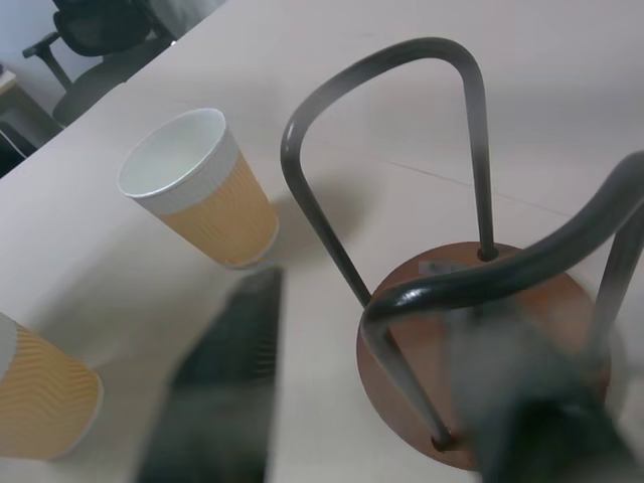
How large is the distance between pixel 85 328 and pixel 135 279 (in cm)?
5.2

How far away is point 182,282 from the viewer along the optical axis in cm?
29.8

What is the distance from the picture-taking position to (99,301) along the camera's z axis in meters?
0.32

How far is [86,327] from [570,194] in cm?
34.6

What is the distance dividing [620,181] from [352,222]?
0.20 meters

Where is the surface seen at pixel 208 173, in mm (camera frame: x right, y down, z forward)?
(-61, -39, 226)

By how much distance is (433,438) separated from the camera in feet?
0.51

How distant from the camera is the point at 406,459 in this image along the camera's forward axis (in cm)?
16.4

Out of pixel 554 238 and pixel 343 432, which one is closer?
pixel 554 238

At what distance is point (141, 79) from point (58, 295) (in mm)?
415

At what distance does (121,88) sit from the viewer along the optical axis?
0.64 metres

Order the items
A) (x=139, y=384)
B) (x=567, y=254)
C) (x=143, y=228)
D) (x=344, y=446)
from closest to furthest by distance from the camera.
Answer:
(x=567, y=254) < (x=344, y=446) < (x=139, y=384) < (x=143, y=228)

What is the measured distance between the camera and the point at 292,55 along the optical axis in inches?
18.46

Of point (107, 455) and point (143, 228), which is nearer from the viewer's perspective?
point (107, 455)

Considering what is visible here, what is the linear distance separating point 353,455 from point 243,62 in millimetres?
484

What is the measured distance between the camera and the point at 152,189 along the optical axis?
24.9 centimetres

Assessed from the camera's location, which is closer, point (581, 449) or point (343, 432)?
point (581, 449)

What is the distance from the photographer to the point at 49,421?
0.22 m

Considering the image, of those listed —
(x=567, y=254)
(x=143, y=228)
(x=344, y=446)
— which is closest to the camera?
(x=567, y=254)

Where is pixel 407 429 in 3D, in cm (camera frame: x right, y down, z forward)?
(3.8, 7.9, 16.6)

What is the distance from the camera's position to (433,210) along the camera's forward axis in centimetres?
25.0

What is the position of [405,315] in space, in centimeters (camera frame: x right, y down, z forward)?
(1.6, 1.4, 7.4)

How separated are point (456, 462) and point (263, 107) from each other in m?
0.37
